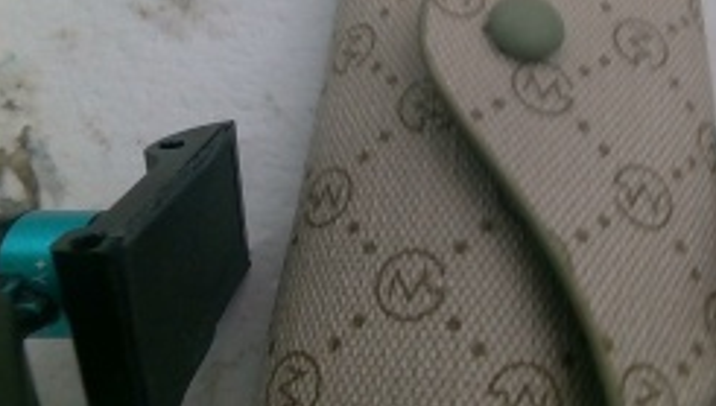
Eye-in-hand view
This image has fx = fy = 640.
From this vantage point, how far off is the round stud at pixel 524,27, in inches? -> Close to 3.3in.
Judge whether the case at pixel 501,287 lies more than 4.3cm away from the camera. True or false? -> True.
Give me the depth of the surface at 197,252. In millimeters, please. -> Depth: 80mm.
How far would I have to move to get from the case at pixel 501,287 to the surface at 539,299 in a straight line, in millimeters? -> Around 4mm, point to point.
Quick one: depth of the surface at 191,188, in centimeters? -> 7.8cm, roughly.
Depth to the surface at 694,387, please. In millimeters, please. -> About 68mm from the camera.
